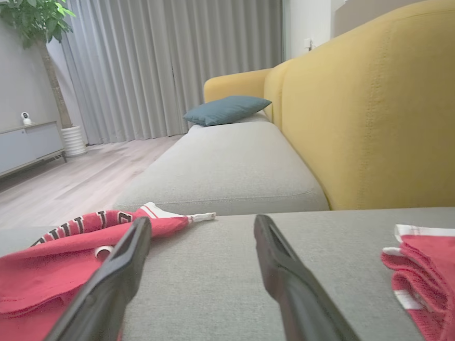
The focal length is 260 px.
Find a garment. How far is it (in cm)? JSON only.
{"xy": [1, 317], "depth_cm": 23.1}
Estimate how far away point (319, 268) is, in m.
0.27
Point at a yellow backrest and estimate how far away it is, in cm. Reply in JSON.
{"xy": [407, 93], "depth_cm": 40.7}
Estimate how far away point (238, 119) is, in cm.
168.1
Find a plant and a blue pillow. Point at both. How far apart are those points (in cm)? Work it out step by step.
Plant: at (33, 14), depth ≈ 268.6 cm
Blue pillow: at (225, 110), depth ≈ 161.6 cm
Offset in the image plane ≈ 245.4 cm
Depth offset = 268.6 - 161.6 = 107.0 cm
Distance = √(offset in the image plane² + depth offset²) = √(245.4² + 107.0²) = 267.7 cm
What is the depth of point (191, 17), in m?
3.17
